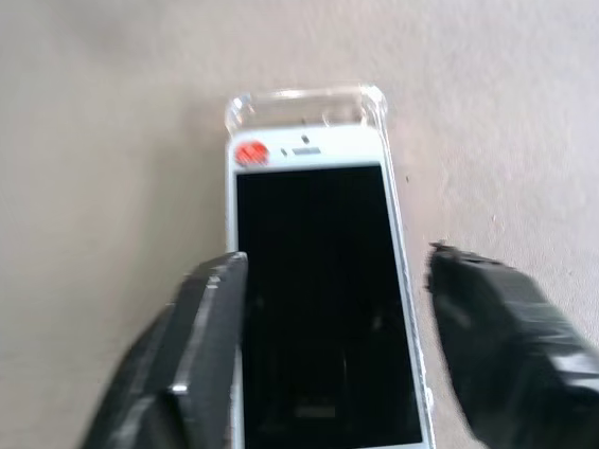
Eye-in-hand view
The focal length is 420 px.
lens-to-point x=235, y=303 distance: 95 millimetres.
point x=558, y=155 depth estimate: 167 millimetres.
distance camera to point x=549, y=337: 62 millimetres.
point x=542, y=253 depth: 153 millimetres.
